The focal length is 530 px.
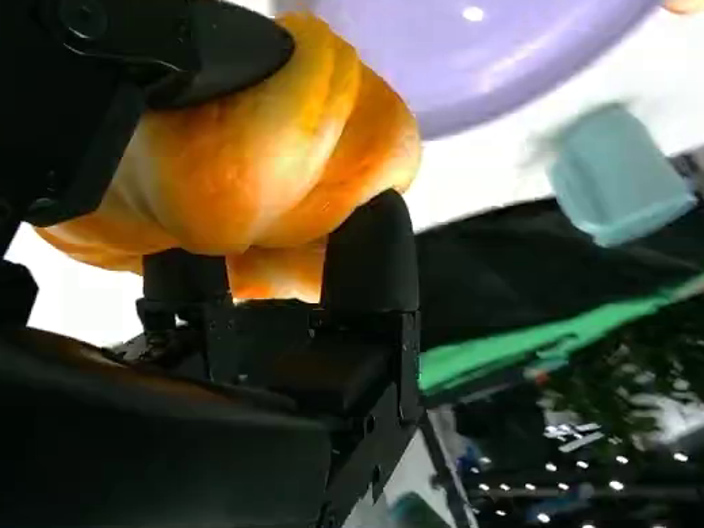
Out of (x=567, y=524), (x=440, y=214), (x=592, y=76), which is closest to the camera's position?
(x=592, y=76)

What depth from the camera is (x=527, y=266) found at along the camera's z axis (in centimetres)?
90.4

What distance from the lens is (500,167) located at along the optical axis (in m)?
0.46

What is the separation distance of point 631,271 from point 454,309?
0.35 meters

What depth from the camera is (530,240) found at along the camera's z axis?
90.8cm

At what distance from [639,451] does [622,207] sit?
4036mm

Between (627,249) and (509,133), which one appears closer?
(509,133)

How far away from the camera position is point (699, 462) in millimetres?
3748

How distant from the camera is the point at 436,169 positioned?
42.3 centimetres

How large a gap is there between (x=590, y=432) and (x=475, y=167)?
12.929 ft

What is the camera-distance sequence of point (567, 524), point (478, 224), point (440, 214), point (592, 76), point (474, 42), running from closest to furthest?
point (474, 42)
point (592, 76)
point (440, 214)
point (478, 224)
point (567, 524)

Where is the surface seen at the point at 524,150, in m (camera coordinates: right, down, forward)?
(0.142, -0.093, 0.446)

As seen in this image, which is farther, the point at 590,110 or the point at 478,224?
the point at 478,224

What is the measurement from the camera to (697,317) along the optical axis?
3.77 meters

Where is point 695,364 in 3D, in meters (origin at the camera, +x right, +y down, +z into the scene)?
(2.425, 0.715, 3.738)

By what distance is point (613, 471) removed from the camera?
12.237 feet

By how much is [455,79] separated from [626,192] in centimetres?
18.9

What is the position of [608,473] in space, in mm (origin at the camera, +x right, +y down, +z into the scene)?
(1831, 1496, 3725)

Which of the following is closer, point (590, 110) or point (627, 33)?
point (627, 33)

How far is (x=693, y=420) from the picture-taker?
370.4 cm

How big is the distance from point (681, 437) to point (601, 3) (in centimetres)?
433.8

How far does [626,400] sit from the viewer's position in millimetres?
3858

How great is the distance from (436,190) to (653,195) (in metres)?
0.16
